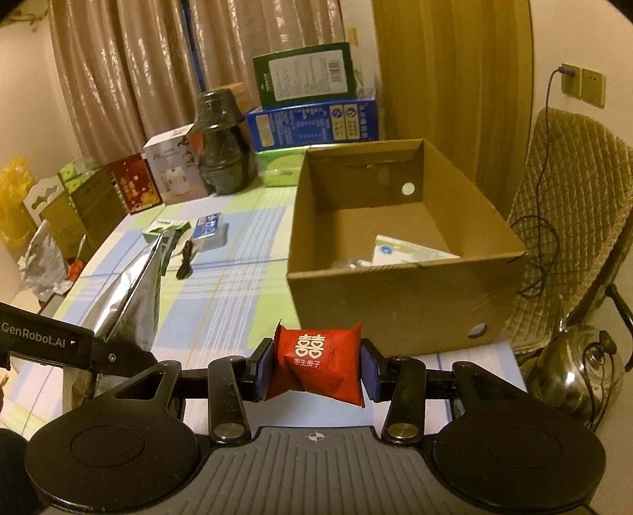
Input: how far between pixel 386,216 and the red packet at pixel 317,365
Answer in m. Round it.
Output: About 0.42 m.
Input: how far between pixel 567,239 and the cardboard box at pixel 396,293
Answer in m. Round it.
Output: About 0.62 m.
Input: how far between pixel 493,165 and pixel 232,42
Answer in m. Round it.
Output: About 1.37 m.
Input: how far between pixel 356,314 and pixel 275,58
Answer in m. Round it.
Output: About 0.52 m.
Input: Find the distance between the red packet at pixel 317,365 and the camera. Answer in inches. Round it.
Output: About 5 in.
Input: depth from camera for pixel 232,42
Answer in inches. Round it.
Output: About 45 in.
